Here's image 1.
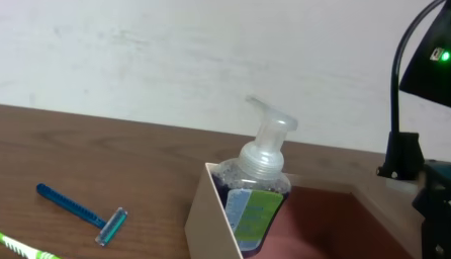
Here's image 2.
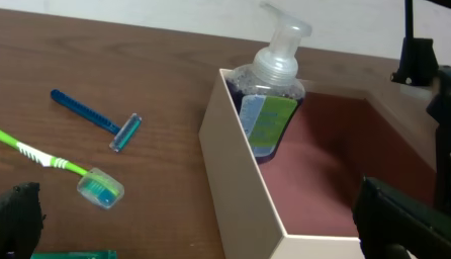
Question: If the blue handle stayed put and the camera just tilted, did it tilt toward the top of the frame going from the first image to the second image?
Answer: no

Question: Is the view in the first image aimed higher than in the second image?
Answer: yes

